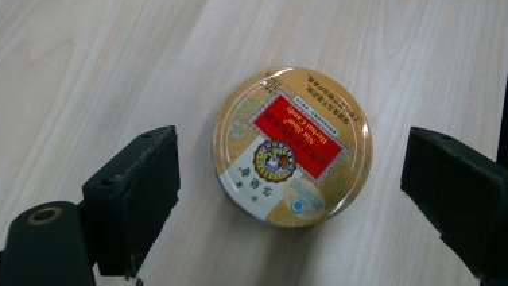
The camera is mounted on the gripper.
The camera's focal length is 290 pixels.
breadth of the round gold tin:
69mm
